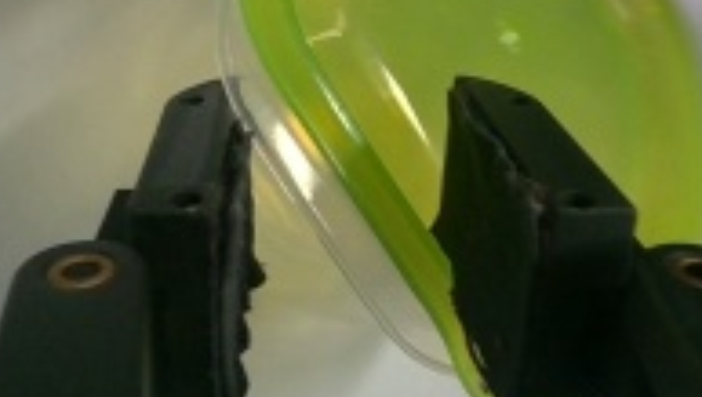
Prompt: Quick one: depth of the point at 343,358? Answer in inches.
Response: 6.4

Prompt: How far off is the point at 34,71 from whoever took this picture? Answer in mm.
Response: 146

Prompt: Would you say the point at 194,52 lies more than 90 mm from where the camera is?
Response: Yes

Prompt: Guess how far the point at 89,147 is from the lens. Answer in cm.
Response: 14.7

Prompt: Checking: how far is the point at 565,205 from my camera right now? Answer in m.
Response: 0.076

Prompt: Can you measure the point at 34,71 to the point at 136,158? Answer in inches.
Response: 1.0

